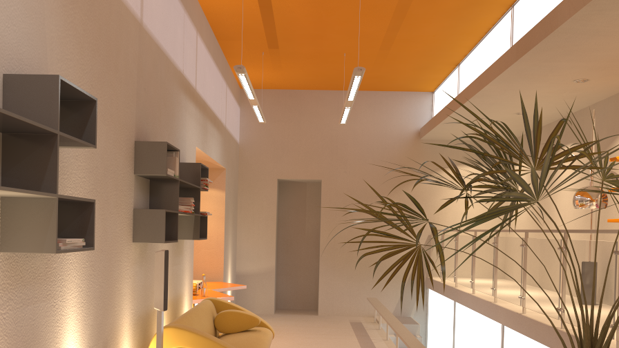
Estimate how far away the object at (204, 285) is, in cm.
779.6
